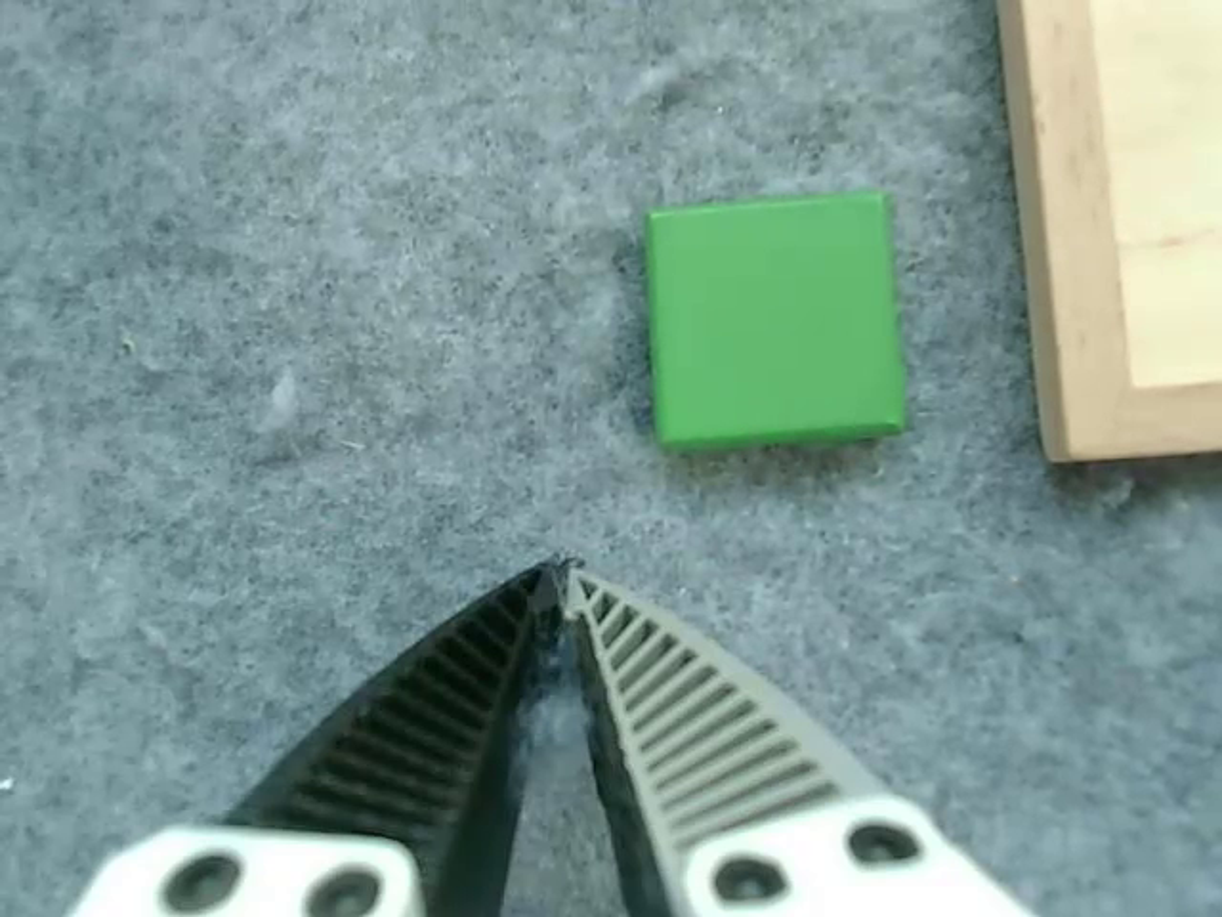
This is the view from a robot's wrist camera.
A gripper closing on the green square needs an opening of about 3 cm.
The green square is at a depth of 12 cm.
